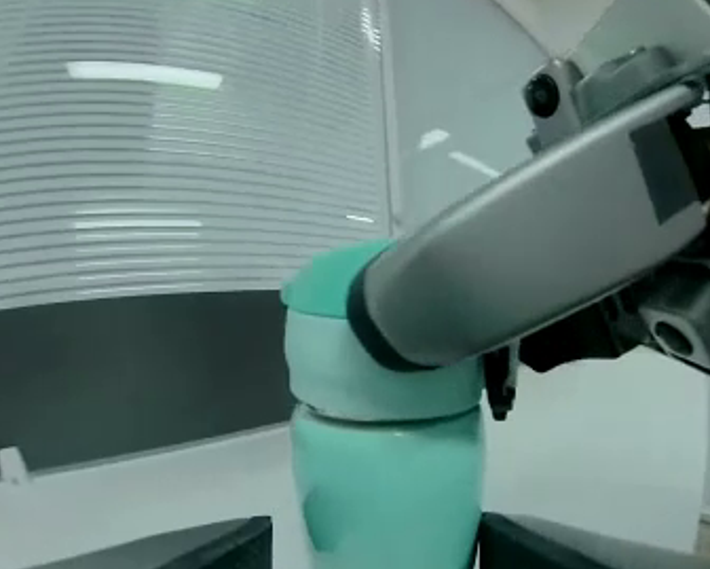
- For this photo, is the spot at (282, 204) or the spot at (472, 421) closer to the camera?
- The spot at (472, 421).
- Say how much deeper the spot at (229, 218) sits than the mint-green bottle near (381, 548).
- About 19.4 in.
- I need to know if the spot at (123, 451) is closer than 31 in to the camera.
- Yes.
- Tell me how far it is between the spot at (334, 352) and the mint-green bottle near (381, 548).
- About 2.7 in.
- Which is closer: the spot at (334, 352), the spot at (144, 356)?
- The spot at (334, 352).
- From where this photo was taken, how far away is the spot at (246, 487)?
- About 13.5 in.
